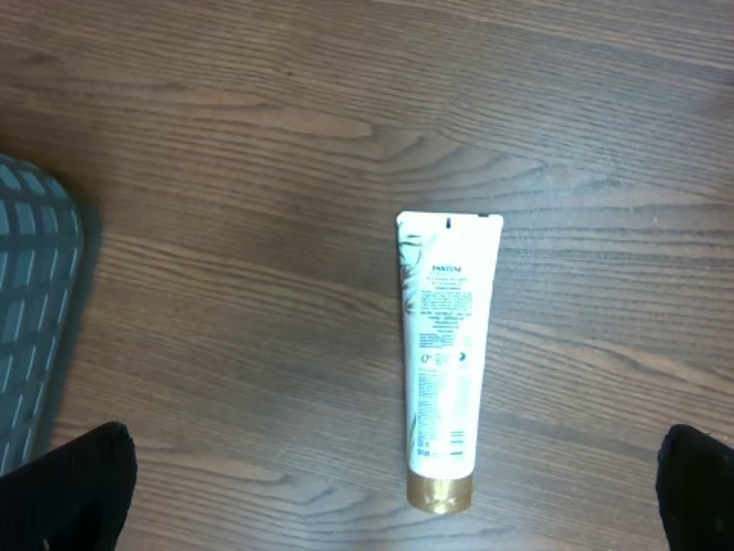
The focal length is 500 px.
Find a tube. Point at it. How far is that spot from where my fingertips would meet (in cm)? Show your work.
Where the fingertips would meet: pixel (385, 453), depth: about 9.5 cm
Tube: pixel (445, 242), depth: about 36.5 cm
Ahead = object depth - fingertip depth = 36.5 - 9.5 = 27.0 cm
Right of the fingertips: about 4.1 cm
Down from the fingertips: about -5.9 cm
Total distance = sqrt(ahead^2 + right^2 + down^2) = sqrt(27.0^2 + 4.1^2 + (-5.9)^2) = 27.9 cm
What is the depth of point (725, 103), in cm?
35.4
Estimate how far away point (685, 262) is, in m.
0.367
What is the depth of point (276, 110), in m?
0.377
